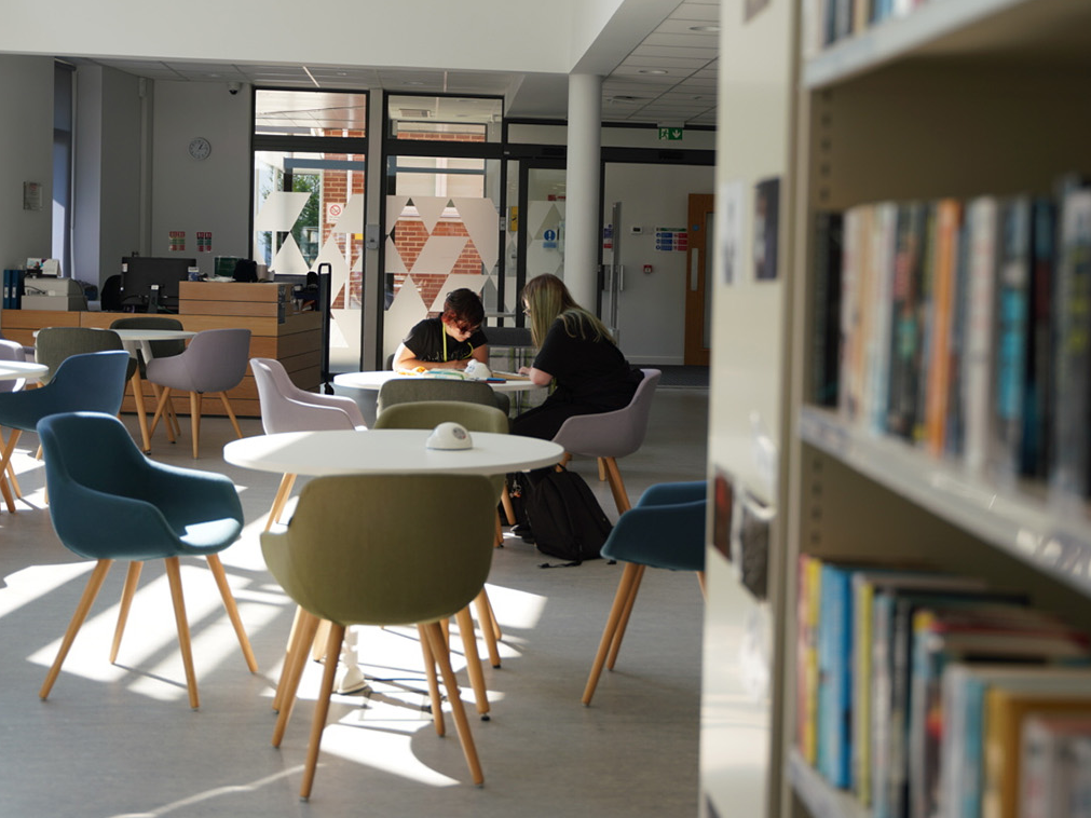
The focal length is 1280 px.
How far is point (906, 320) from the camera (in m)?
1.321
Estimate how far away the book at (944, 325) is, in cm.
123.2
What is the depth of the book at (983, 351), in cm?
113.7
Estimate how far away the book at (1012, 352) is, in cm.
108.6
